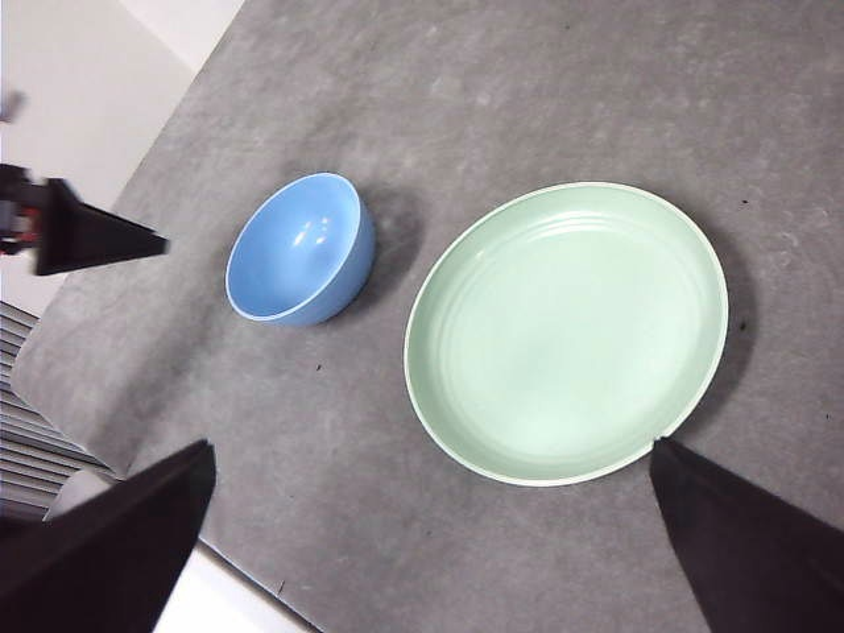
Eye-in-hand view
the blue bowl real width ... 12.9 centimetres
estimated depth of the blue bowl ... 52.2 centimetres
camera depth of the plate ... 37.0 centimetres
